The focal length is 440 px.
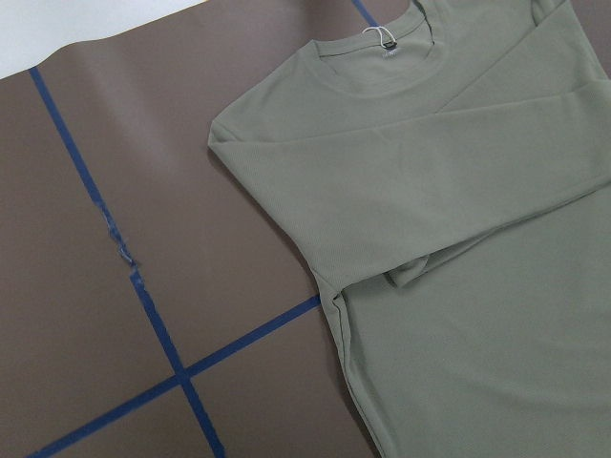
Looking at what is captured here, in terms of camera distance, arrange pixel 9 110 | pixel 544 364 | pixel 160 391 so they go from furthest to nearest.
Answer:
pixel 9 110 > pixel 544 364 > pixel 160 391

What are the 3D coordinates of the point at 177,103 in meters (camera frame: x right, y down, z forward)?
(-0.148, -0.148, 0.512)

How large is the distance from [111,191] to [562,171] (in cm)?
50.7

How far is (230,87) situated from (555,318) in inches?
17.24

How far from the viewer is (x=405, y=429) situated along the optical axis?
1.349ft

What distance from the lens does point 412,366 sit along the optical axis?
1.415ft

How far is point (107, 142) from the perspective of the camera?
1.600 ft

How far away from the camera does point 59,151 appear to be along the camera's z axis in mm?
480

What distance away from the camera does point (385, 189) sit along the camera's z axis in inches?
19.35

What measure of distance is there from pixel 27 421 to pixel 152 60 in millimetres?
402

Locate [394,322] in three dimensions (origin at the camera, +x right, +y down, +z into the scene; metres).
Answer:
(0.089, 0.091, 0.445)

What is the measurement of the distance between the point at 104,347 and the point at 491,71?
546 millimetres

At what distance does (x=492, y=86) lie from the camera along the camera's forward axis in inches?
21.75

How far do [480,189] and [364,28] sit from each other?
10.10 inches

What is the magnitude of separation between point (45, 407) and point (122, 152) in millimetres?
263

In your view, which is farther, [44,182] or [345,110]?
[345,110]

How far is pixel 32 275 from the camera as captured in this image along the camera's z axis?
433 mm

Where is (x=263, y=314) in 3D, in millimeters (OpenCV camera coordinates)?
(-42, 82, 438)

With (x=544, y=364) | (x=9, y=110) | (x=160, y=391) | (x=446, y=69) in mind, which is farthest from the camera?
(x=446, y=69)

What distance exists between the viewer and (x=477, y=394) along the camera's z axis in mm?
426

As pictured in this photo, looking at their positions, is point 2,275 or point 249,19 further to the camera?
point 249,19

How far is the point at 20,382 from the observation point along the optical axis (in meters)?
0.40

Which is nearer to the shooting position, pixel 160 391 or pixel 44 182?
pixel 160 391
